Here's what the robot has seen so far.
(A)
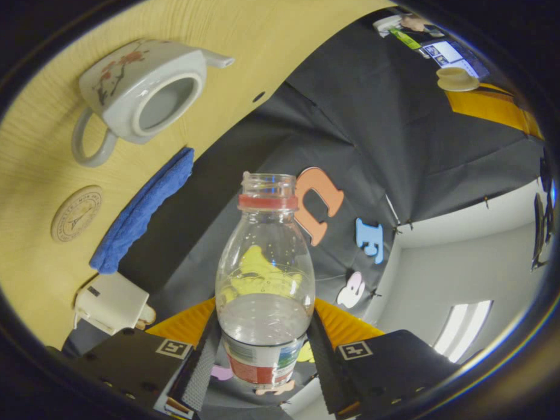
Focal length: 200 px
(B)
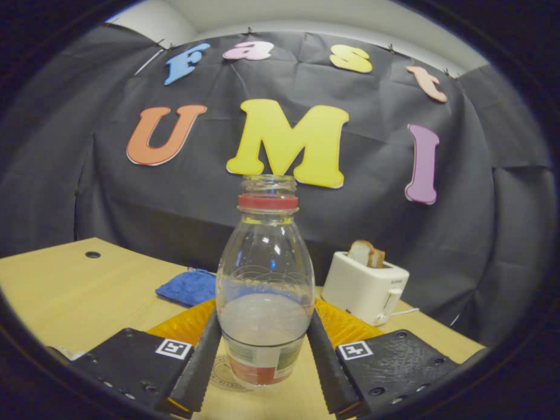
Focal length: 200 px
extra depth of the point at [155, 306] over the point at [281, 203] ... 18 cm
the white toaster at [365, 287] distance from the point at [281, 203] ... 36 cm
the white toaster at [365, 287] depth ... 36 cm
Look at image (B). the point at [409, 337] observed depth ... 6 cm
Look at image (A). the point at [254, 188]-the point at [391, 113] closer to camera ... the point at [254, 188]
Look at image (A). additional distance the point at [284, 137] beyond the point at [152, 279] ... 21 cm
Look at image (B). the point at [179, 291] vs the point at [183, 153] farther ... the point at [183, 153]
